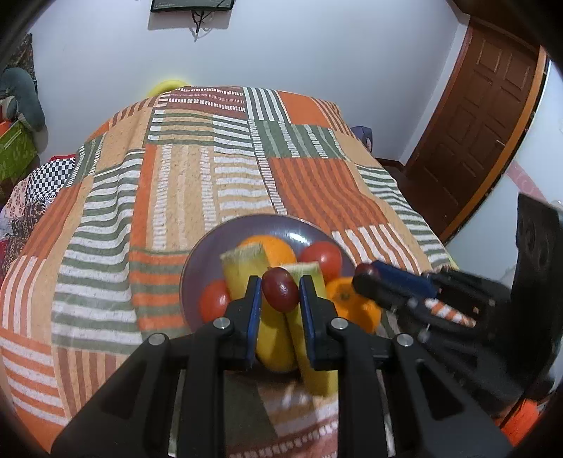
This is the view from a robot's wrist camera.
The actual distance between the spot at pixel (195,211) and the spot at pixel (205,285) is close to 10.6 centimetres.
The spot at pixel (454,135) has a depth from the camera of 132.5 centimetres.
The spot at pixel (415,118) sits 157.5 centimetres from the camera.
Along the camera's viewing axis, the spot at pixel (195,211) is 26.1 centimetres out.
